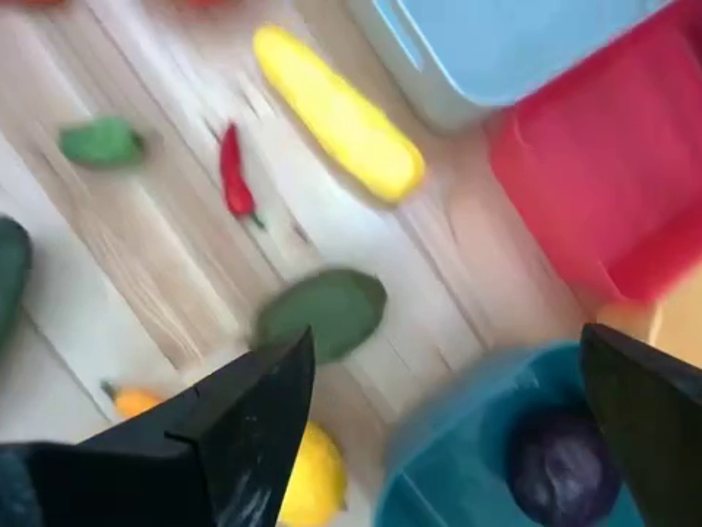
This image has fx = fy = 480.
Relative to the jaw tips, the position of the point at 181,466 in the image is lower.
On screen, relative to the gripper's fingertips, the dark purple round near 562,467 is lower.
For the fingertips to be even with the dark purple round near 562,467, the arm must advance 4.1 inches.
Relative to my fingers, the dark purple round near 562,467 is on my right.
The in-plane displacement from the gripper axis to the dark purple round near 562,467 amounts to 2.9 inches to the right and 5.3 inches down.
